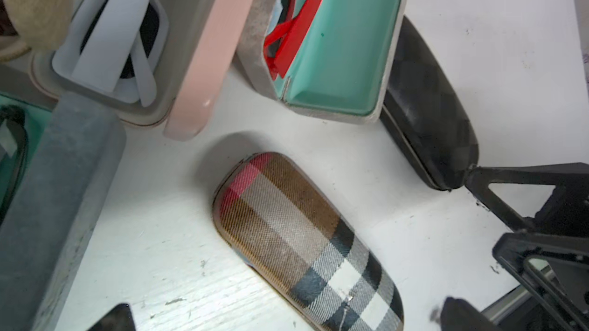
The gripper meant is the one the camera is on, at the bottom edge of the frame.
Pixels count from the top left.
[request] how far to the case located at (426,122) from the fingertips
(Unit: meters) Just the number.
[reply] 0.199
